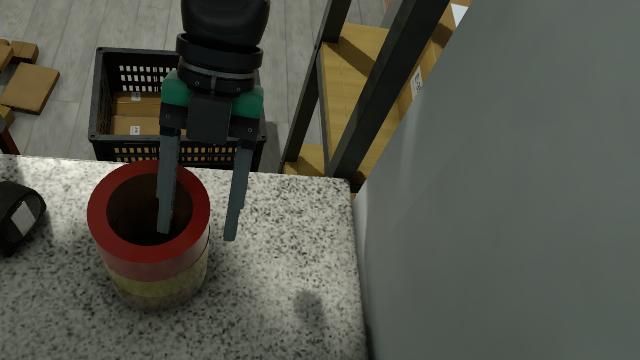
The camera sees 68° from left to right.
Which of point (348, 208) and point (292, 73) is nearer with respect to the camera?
point (348, 208)

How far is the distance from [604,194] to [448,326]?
189mm

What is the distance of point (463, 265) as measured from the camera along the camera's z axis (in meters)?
0.377

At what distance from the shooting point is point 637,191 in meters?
0.229

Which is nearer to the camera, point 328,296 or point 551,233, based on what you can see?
point 551,233

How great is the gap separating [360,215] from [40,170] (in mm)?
407

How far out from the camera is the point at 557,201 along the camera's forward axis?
0.921ft

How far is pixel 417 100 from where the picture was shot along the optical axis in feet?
1.588

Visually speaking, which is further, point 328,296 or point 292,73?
point 292,73

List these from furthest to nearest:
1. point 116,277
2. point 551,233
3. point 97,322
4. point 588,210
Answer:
1. point 97,322
2. point 116,277
3. point 551,233
4. point 588,210

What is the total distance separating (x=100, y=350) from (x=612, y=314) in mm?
471

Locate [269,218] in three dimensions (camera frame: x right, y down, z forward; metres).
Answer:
(-0.066, 0.051, 0.624)

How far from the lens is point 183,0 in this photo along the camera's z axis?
356 mm

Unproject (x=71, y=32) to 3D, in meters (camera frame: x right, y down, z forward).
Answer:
(-1.004, -0.596, 1.919)

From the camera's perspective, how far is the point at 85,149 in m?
1.662

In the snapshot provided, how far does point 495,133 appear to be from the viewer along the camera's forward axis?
347mm

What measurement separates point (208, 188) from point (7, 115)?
1355 millimetres

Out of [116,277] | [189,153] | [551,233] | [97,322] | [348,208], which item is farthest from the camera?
[189,153]

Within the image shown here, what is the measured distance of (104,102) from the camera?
1.528 metres

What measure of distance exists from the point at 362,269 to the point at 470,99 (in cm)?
30.0

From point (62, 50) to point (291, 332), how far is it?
1770 millimetres

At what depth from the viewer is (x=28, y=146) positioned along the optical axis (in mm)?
1618

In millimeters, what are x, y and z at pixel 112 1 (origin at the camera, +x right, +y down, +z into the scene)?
(-900, -774, 2061)
